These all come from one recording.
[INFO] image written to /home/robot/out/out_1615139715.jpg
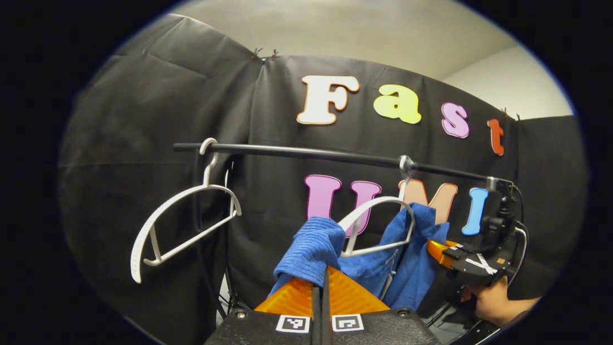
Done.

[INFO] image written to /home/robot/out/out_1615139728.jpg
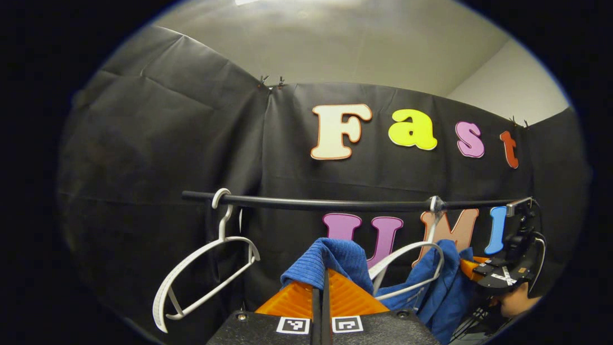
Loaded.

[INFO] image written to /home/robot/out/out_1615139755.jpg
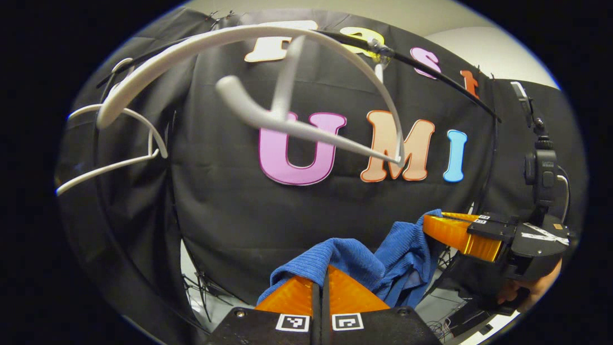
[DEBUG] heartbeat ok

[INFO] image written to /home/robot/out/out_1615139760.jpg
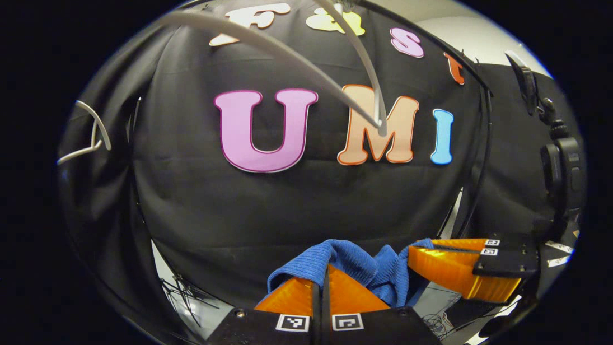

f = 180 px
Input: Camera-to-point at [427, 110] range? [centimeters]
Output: Its depth is about 54.6 centimetres.
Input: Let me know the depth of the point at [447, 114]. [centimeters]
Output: It's about 55.6 centimetres away.
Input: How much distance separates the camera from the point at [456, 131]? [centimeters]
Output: 56.9 centimetres.
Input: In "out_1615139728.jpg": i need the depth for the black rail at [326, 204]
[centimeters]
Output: About 23.2 centimetres.
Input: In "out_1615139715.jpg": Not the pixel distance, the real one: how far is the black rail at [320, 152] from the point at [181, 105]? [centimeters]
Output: About 53.5 centimetres, straight-line.
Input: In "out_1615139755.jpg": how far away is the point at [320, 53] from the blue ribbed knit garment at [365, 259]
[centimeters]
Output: The distance is about 73.7 centimetres.
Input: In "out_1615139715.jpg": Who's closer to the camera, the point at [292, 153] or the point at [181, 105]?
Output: The nearer one is the point at [292, 153].
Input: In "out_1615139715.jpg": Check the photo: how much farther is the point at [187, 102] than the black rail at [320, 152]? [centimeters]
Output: About 20.7 centimetres further away.
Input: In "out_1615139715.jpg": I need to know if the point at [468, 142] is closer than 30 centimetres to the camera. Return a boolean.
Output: False
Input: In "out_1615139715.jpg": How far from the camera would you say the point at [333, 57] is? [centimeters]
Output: Roughly 79.6 centimetres.
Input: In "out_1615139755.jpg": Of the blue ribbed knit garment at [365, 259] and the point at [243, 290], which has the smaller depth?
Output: Pretty sure it's the blue ribbed knit garment at [365, 259].
